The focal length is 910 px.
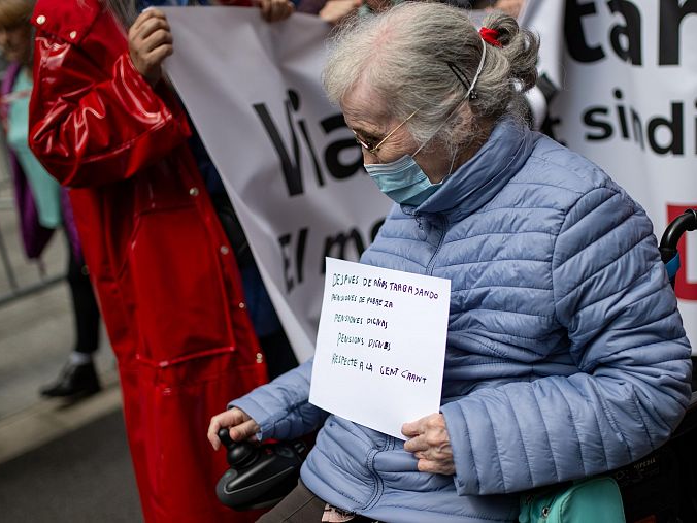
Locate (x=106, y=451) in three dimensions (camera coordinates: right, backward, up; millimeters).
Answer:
(-1043, -3951, -819)

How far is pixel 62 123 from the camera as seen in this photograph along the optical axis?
2.30 m

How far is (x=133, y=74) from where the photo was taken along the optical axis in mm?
2324

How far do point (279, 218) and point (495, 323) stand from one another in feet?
3.94

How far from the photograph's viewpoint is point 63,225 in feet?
14.0

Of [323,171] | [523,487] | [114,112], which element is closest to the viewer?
[523,487]

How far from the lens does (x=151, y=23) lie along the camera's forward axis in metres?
2.34

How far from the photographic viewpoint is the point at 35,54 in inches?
91.9

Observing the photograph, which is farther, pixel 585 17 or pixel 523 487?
pixel 585 17

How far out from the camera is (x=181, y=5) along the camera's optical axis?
8.41ft

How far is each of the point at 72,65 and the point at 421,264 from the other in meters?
1.10

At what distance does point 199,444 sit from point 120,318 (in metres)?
0.41

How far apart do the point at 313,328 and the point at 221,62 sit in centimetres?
84

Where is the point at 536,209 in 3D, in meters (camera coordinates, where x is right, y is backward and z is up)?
(0.34, -1.63, 0.09)

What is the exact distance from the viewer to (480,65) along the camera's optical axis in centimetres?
167

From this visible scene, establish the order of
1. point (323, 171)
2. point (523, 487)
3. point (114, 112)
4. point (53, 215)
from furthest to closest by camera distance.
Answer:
1. point (53, 215)
2. point (323, 171)
3. point (114, 112)
4. point (523, 487)

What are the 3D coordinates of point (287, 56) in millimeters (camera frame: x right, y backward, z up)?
(-191, -2846, 641)

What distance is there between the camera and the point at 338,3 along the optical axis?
3.15 metres

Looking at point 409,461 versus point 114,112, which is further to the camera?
point 114,112

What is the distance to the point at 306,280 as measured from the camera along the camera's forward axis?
2827 millimetres

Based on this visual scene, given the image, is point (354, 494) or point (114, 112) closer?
point (354, 494)

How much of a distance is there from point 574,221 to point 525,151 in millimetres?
199

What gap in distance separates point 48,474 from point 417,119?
278cm
